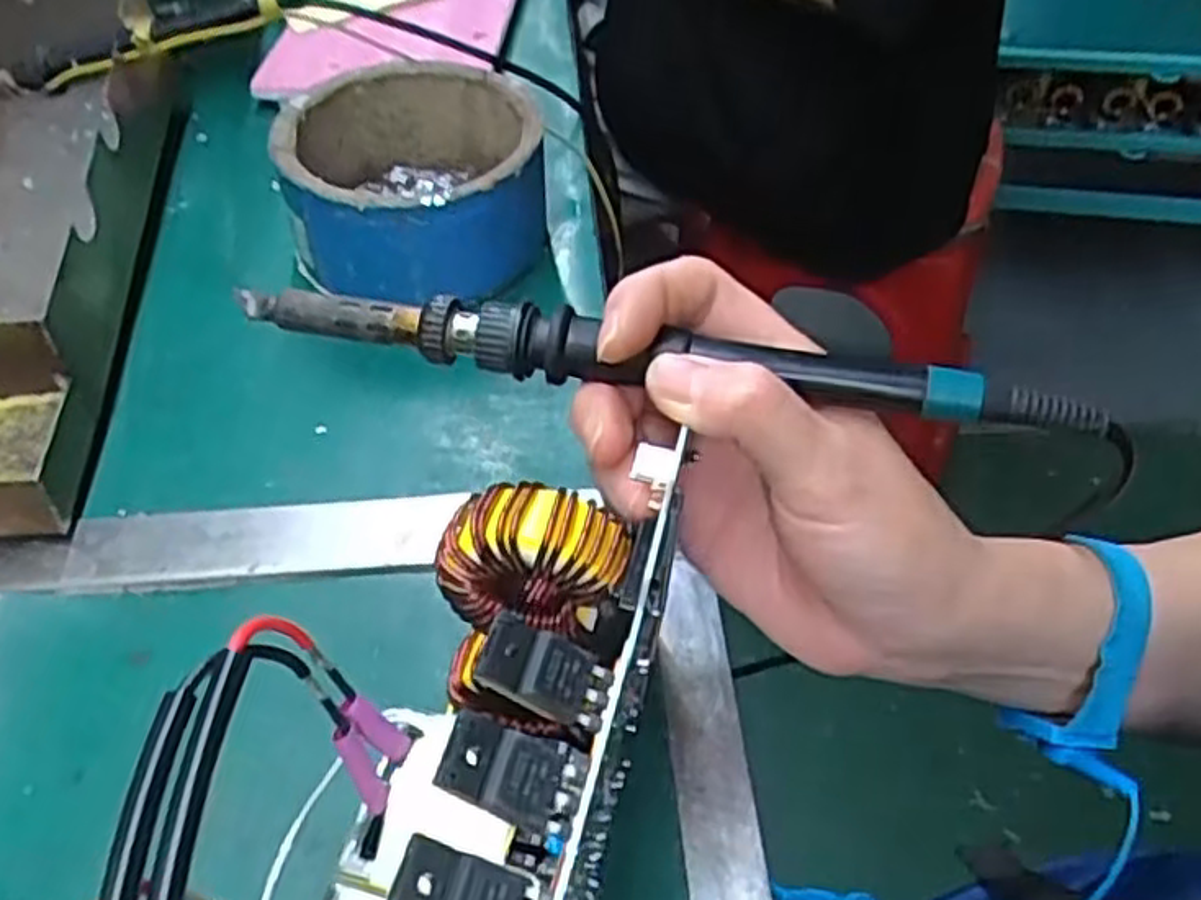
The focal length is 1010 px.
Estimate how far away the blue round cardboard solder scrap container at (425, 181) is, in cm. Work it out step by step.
Edge pixels: (269, 157), (544, 157)
Real size parallel to the image plane ≈ 13.0 cm
Size in the image = 544 − 269 = 275 px
Distance from the camera = focal length × real size ÷ size in the image = 1010 × 13.0 ÷ 275 = 47.7 cm
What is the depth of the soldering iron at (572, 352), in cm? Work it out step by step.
Edge pixels: (236, 302), (1120, 428)
Real size parallel to the image plane ≈ 24.2 cm
Size in the image = √((1120 − 236)² + (428 − 302)²) = 893 px
Distance from the camera = focal length × real size ÷ size in the image = 1010 × 24.2 ÷ 893 = 27.4 cm
